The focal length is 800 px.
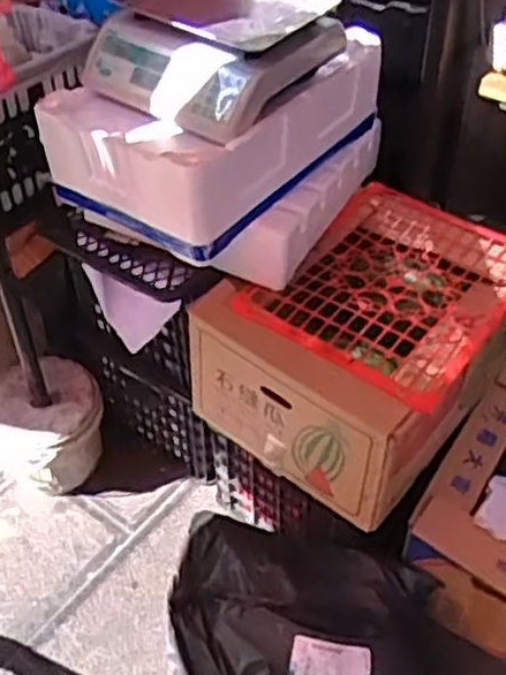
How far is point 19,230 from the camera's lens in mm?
1436

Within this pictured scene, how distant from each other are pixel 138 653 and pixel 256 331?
0.621m

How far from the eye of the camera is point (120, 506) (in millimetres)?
1623

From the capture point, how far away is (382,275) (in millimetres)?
1355

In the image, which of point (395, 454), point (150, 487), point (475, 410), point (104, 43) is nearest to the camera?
point (395, 454)

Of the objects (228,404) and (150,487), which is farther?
(150,487)

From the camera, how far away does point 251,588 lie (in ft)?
4.406

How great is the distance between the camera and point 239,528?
144.9cm

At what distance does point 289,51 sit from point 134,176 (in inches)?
11.83

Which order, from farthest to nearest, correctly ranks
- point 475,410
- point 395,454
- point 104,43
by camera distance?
point 475,410
point 104,43
point 395,454

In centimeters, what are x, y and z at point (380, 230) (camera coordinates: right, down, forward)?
(23.1, -19.3, 144.6)

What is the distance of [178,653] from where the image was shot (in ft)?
4.517

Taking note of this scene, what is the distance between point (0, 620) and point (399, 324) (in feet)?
2.888

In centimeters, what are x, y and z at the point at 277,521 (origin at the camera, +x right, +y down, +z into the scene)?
(4.4, 33.9, 151.6)

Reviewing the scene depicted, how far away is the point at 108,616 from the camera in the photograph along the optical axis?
146.6 centimetres

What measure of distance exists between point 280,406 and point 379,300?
23.6 centimetres

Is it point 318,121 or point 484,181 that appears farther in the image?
point 484,181

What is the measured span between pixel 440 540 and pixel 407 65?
850 mm

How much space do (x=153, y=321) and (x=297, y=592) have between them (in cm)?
50.3

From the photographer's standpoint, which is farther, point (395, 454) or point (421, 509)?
point (421, 509)

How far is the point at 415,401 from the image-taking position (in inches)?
45.29

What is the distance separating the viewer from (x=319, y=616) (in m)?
1.328

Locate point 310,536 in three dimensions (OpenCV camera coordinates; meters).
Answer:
(0.104, 0.358, 1.481)
